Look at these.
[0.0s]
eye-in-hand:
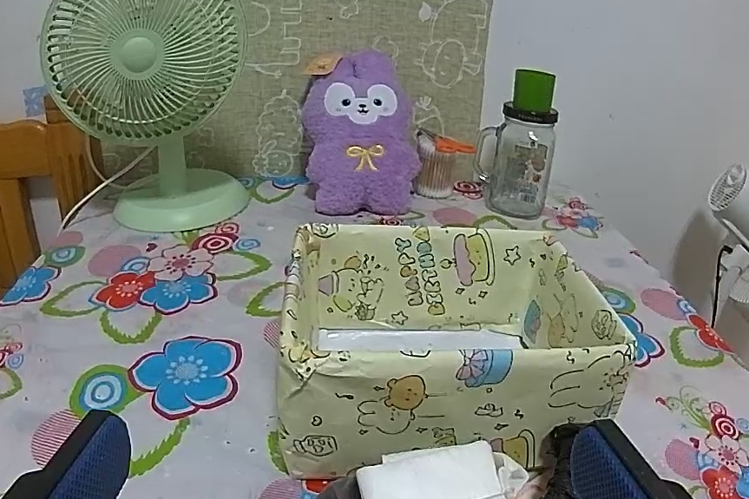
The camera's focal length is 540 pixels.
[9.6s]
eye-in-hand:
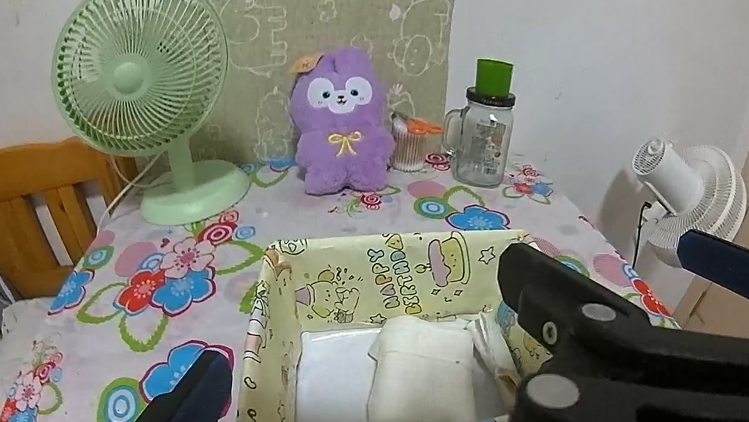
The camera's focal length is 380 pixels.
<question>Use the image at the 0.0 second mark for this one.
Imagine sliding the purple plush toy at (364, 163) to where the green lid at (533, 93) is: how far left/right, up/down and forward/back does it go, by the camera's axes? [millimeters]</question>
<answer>Right 209 millimetres, up 90 millimetres, back 25 millimetres</answer>
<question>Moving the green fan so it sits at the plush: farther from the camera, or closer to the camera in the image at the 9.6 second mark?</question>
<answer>Farther</answer>
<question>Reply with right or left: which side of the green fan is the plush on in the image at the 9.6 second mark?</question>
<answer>Right</answer>
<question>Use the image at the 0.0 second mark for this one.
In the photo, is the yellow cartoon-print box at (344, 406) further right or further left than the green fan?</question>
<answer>Right</answer>
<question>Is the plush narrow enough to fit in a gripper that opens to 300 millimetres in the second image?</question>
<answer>Yes</answer>
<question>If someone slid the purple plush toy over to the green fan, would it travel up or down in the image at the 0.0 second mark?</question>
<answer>Up</answer>
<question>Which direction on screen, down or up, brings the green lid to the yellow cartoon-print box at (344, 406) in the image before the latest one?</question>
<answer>Down</answer>
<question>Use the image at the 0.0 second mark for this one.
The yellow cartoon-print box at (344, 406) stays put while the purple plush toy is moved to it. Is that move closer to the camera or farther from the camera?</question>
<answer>Closer</answer>
